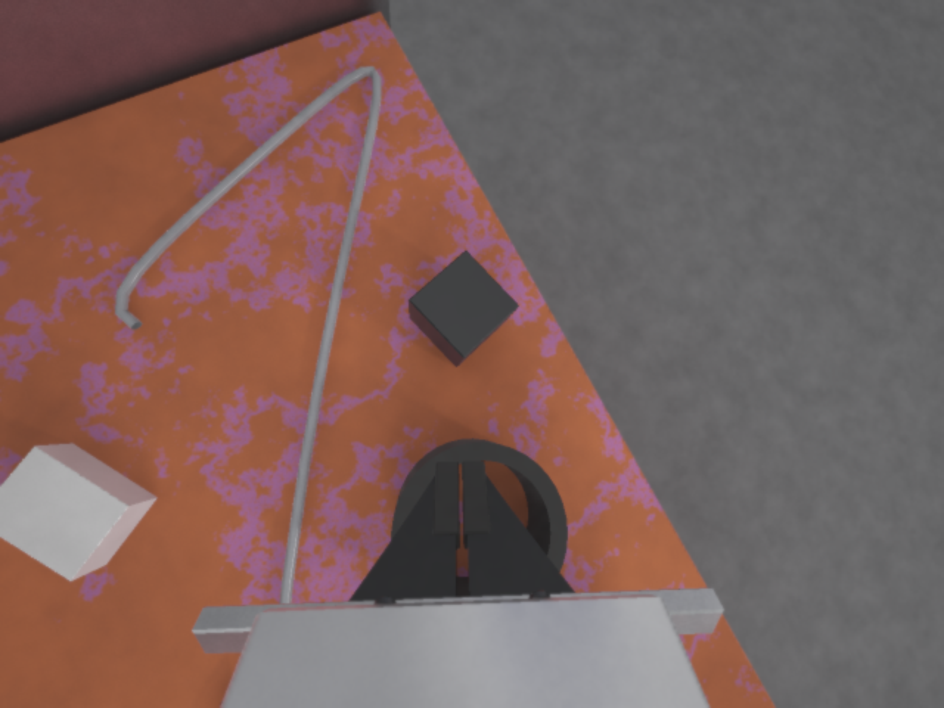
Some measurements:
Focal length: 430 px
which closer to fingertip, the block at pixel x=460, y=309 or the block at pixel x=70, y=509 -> The block at pixel x=460, y=309.
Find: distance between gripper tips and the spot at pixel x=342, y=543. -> 161 millimetres.
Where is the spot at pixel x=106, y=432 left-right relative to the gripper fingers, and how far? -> Left 211 millimetres.
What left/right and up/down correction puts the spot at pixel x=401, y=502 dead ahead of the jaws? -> Left 31 millimetres / down 74 millimetres.
